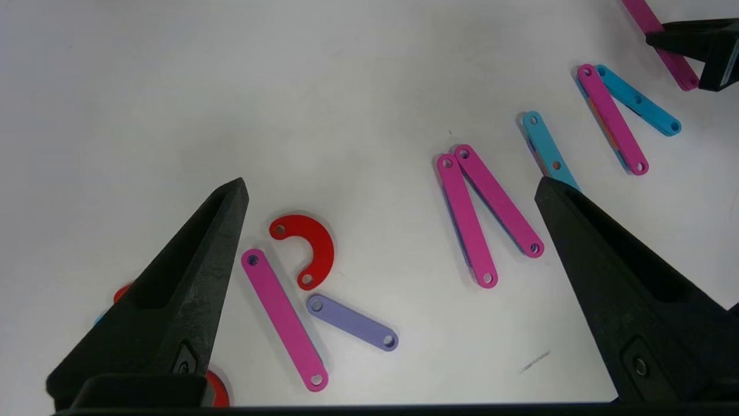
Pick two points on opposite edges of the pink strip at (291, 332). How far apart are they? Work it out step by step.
Real size ≈ 13.2 cm
Edge pixels: (248, 250), (322, 389)
Size in pixels = √((322 - 248)² + (389 - 250)²) = 157 px
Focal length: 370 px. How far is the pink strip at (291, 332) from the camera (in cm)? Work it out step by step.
Depth = focal length × real size / size in pixels = 370 × 13.2 / 157 = 31.1 cm
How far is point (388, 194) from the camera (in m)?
0.35
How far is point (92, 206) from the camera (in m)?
0.31
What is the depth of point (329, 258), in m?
0.33
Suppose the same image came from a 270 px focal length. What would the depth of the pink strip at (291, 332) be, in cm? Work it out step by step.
Depth = focal length × real size / size in pixels = 270 × 13.2 / 157 = 22.7 cm
